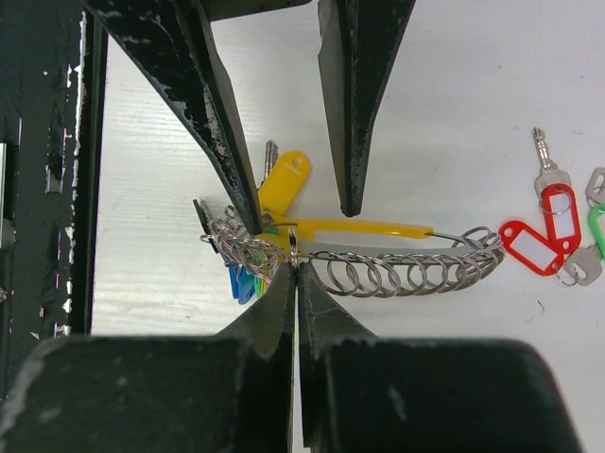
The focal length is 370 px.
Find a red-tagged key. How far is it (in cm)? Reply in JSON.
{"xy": [526, 244], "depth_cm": 24.7}
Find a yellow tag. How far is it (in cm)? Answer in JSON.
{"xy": [288, 175], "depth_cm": 24.2}
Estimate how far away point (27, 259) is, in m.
0.242
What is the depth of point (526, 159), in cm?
24.9
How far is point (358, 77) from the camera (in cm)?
9.4
